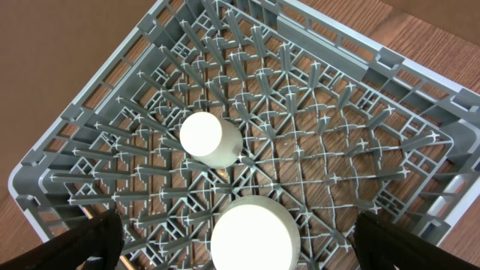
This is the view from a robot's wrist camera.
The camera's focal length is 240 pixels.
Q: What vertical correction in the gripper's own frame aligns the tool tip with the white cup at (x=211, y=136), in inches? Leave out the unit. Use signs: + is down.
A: 2.3
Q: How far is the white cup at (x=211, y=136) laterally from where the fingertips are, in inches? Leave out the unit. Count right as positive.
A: -1.4
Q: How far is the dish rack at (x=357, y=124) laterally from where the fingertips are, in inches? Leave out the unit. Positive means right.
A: 7.1
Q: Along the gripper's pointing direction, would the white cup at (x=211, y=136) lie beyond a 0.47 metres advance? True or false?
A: False.
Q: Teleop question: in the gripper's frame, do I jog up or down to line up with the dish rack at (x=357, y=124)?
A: down
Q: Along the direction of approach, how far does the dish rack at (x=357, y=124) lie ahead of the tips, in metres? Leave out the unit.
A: 0.272
